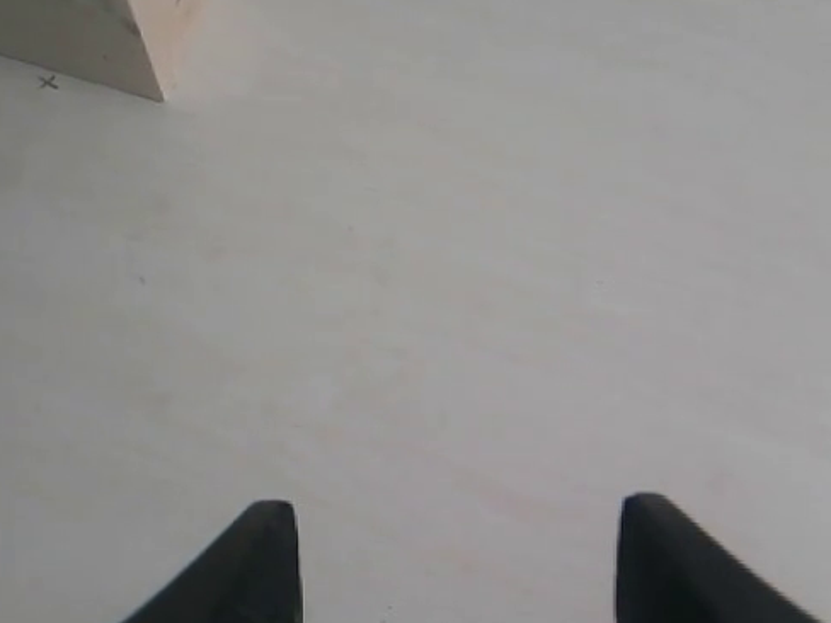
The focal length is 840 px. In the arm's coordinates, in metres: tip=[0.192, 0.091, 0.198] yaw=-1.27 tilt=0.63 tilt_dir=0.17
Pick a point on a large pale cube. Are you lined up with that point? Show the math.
Large pale cube: pixel (104, 17)
Where the gripper would land if lowered straight down: (387, 558)
Offset right in the picture ~ -0.118 m
Offset up in the picture ~ 0.202 m
Picture right, in the arm's axes = (cos(yaw), sin(yaw)) = (cos(-1.27), sin(-1.27)) = (0.296, -0.955)
Picture up, in the arm's axes = (-sin(yaw), cos(yaw)) = (0.955, 0.296)
Move = offset right * picture right + offset up * picture up = -0.118 * (0.296, -0.955) + 0.202 * (0.955, 0.296) = (0.158, 0.172) m
Goal = tip + move = (0.192, 0.091) + (0.158, 0.172) = (0.350, 0.263) m
Length of the move = sqrt(0.158**2 + 0.172**2) = 0.234 m
Lined up (within 0.02 m)? 0.234 >= 0.02, so no
